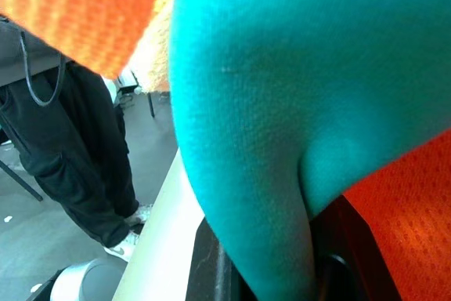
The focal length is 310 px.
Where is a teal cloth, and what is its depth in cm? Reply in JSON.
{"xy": [322, 59], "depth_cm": 5.2}
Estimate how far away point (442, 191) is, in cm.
10.1
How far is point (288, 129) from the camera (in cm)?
5.4
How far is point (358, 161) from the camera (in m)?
0.060
